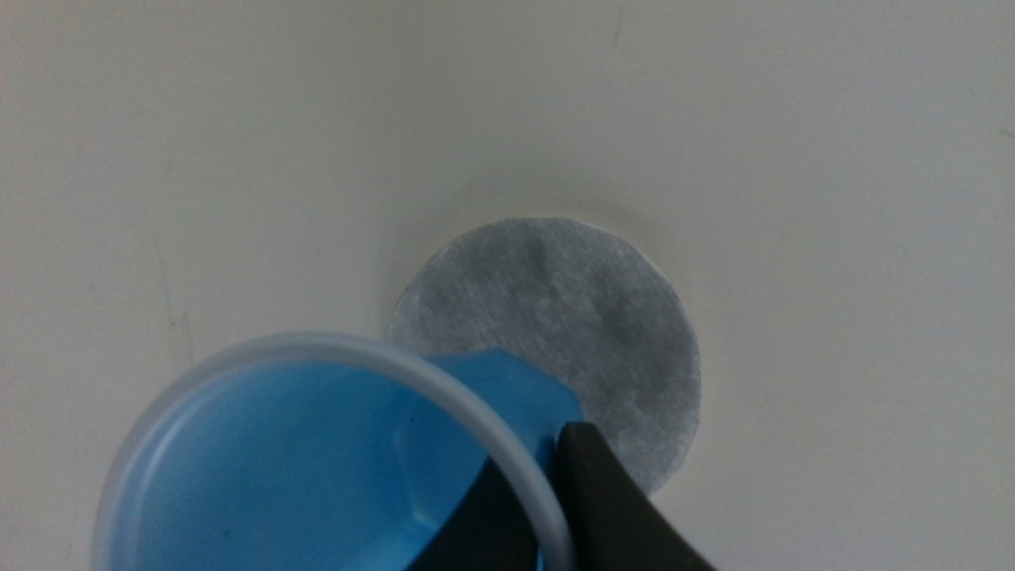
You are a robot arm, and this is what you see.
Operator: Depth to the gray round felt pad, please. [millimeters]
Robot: around 188 millimetres
